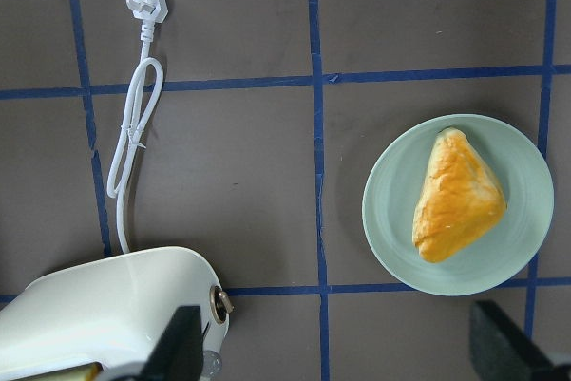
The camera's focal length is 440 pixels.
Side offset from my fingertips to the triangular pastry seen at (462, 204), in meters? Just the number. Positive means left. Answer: -0.145
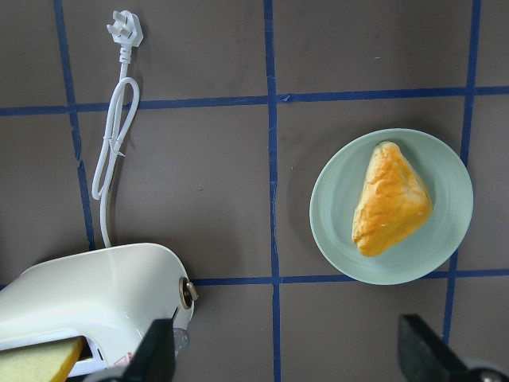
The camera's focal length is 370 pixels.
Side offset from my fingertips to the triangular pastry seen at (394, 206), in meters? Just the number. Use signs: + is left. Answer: -0.145
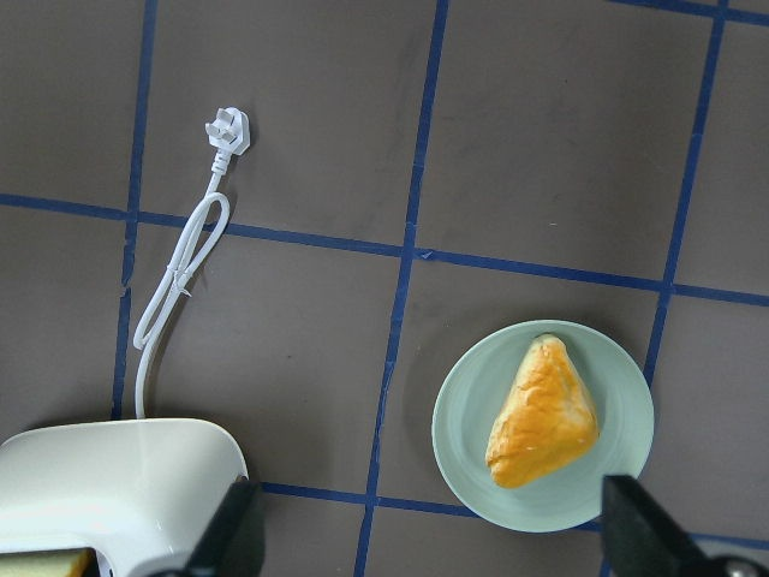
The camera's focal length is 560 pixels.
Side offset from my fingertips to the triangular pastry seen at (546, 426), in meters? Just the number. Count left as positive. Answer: -0.121
